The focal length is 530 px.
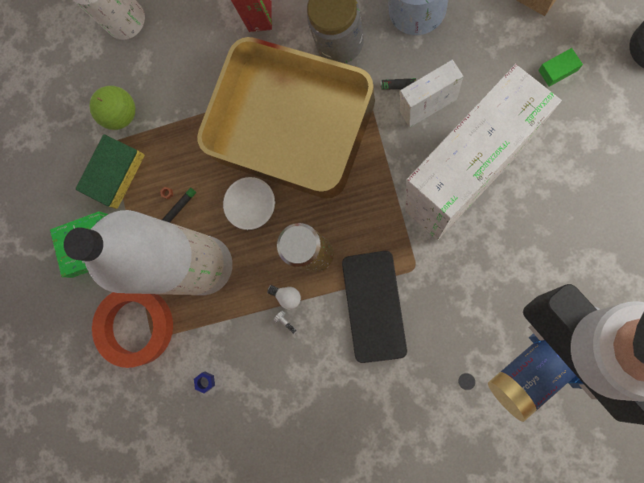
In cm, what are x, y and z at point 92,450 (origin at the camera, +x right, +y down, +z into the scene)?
(-34.0, 30.9, 78.6)

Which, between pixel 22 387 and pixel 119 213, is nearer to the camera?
pixel 119 213

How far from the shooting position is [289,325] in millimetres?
750

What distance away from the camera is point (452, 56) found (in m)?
0.769

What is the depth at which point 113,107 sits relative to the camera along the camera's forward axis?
0.779 meters

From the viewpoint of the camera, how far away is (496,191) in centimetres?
73.9

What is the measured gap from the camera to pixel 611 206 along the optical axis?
0.715m

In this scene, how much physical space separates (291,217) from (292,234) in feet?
0.471

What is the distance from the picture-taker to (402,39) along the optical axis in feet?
2.570

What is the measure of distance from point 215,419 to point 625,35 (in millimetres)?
788

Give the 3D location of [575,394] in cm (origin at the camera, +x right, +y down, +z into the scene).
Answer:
(33.1, 20.0, 69.7)

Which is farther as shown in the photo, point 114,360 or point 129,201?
point 129,201

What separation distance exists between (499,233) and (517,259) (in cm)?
4.3

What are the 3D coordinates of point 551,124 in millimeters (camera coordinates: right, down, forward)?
(318, -163, 738)

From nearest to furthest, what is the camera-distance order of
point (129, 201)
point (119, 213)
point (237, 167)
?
1. point (119, 213)
2. point (237, 167)
3. point (129, 201)

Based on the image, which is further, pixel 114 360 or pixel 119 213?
pixel 114 360

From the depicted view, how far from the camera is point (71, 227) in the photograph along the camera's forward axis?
0.799 metres

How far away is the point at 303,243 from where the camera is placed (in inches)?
24.97

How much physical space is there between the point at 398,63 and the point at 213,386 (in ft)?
1.776

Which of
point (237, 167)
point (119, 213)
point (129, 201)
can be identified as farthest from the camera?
point (129, 201)

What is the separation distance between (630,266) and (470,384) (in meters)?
0.263

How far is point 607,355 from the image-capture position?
36.5 centimetres

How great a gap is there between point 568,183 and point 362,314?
33.3 centimetres
